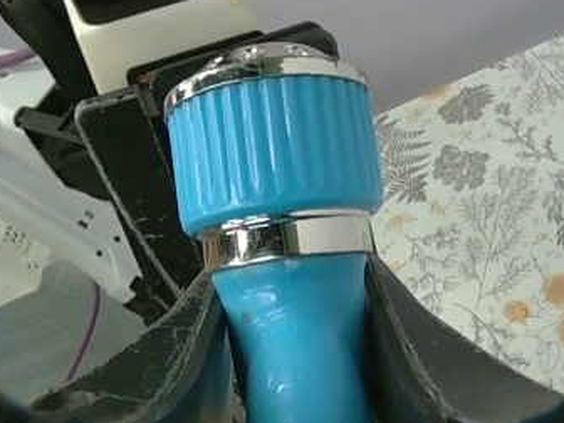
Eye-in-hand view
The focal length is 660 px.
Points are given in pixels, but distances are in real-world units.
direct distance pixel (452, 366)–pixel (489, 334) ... 46.7 centimeters
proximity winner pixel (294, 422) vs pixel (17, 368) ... Pixel (294, 422)
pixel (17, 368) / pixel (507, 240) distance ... 61.5 centimeters
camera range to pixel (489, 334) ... 52.3 centimeters
